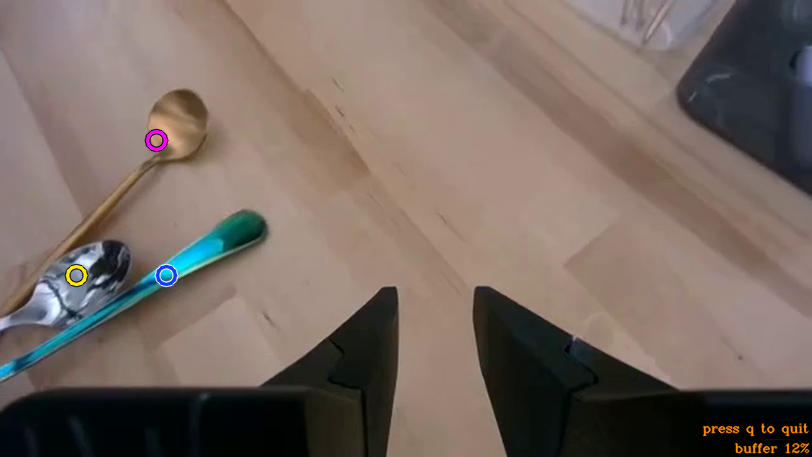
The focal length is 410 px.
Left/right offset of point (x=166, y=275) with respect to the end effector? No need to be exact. Left 5 inches
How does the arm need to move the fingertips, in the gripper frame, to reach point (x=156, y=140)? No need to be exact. Left 6 inches, then up 1 inch, then forward 5 inches
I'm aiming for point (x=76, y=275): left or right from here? Left
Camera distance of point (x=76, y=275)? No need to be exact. 7 inches
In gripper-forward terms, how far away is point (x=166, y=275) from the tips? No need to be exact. 3 inches
